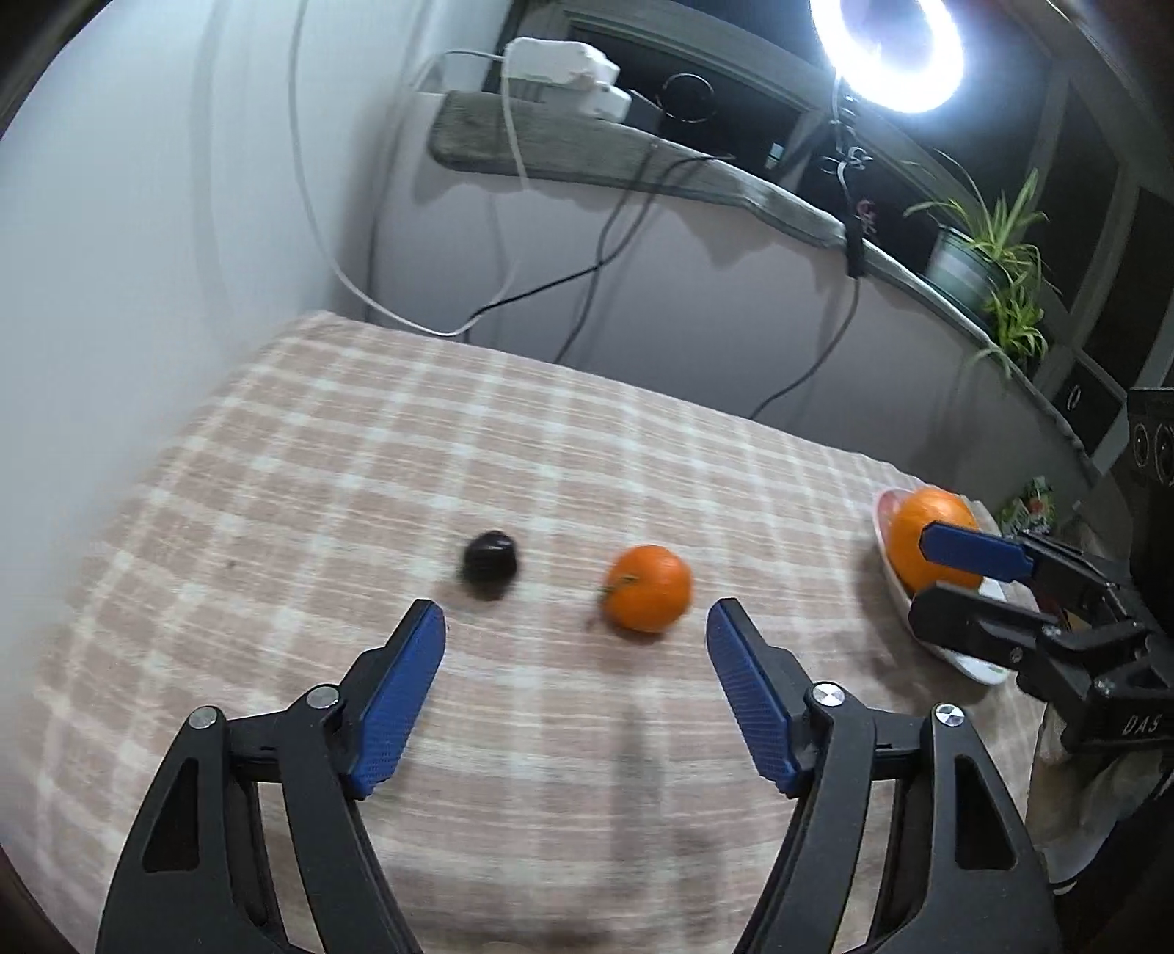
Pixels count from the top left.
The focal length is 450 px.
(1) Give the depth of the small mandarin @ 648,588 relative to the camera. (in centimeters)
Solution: It's roughly 17.5 centimeters from the lens.
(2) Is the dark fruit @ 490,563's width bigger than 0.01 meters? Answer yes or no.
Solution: yes
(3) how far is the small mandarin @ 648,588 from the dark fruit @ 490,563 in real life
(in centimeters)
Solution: Around 6.4 centimeters, point to point.
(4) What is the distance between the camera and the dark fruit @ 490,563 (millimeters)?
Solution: It's roughly 176 millimeters from the lens.
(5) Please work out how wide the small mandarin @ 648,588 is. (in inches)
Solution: 1.5 inches wide.
